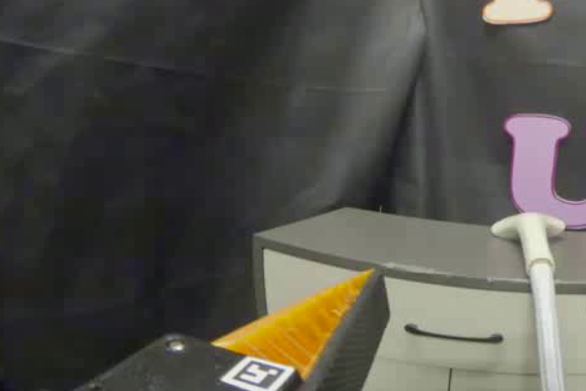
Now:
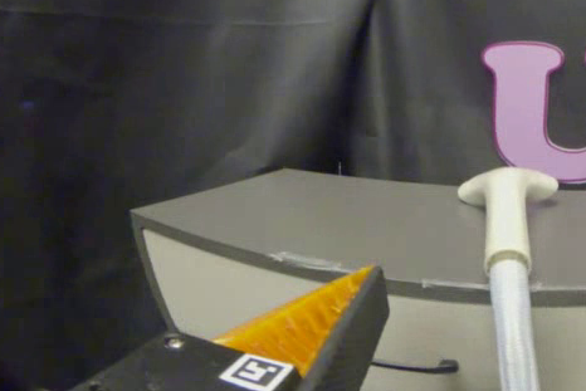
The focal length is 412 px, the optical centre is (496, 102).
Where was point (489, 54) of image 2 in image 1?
[510, 123]
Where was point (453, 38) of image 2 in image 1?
[481, 108]
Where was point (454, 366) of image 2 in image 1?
[501, 338]
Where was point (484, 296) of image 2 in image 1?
[527, 288]
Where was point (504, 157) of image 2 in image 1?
[517, 206]
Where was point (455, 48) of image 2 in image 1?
[483, 117]
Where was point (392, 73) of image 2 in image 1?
[430, 133]
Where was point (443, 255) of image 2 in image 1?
[495, 268]
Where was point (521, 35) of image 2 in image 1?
[536, 109]
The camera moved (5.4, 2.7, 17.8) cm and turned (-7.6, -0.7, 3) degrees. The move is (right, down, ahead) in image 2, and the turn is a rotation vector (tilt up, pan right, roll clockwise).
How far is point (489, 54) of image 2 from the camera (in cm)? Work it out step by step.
In image 1: (510, 123)
Lens distortion: too large to triangulate
Estimated depth ≈ 76.5 cm
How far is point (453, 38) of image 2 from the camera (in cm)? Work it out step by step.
In image 1: (481, 108)
Lens distortion: too large to triangulate
Estimated depth ≈ 76.9 cm
